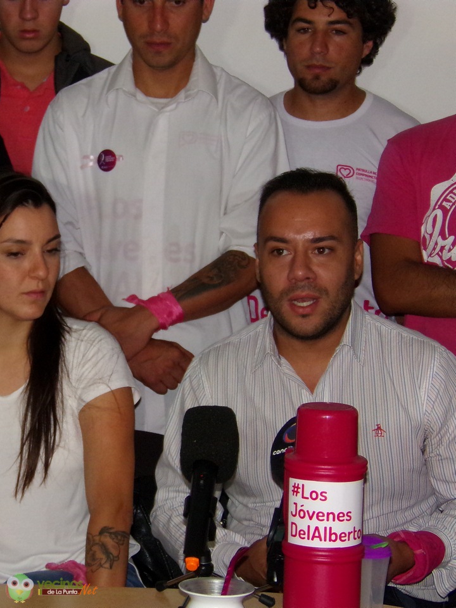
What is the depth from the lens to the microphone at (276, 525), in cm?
282.0
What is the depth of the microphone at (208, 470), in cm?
279.0
